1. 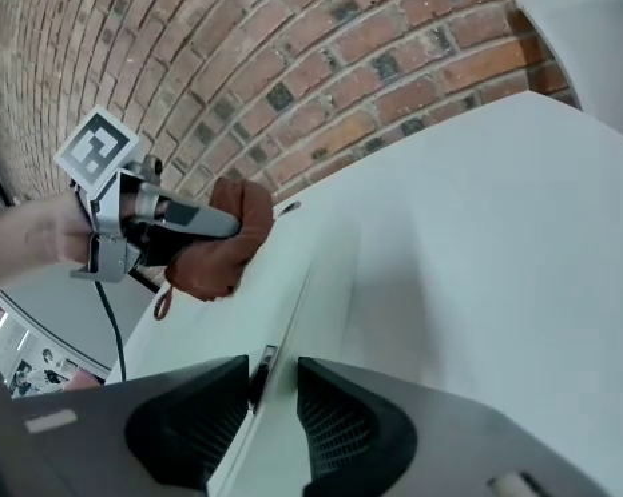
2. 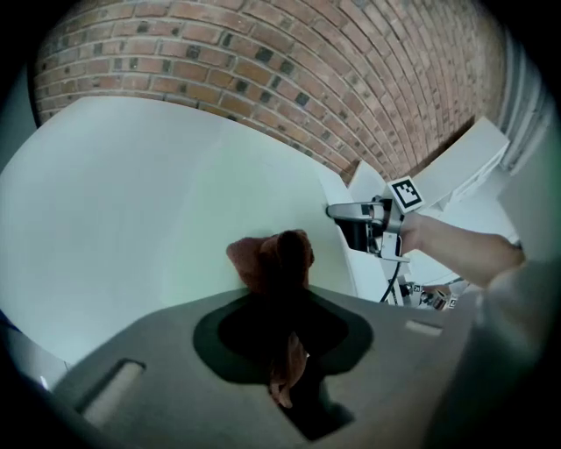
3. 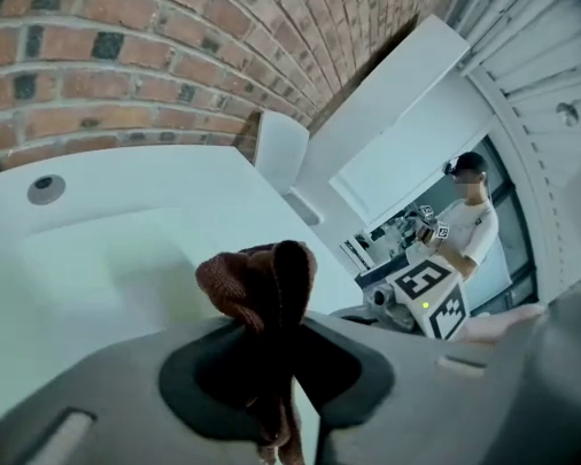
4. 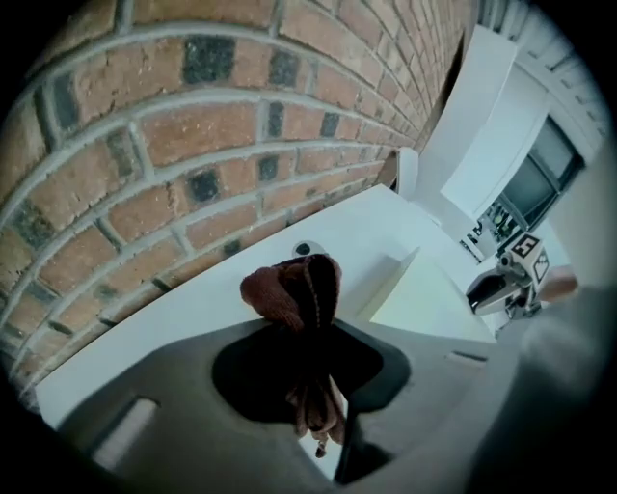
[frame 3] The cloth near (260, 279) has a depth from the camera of 9.7 centimetres.
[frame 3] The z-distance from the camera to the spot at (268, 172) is 65.1 centimetres.
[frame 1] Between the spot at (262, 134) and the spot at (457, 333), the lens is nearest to the spot at (457, 333).
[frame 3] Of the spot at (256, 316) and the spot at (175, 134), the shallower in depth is the spot at (256, 316).
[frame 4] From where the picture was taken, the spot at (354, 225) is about 32.4 centimetres away.
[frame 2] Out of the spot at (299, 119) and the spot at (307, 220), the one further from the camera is the spot at (299, 119).
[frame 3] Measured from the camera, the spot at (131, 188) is 19.9 centimetres away.
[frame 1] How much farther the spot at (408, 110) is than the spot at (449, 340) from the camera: 19.2 centimetres.
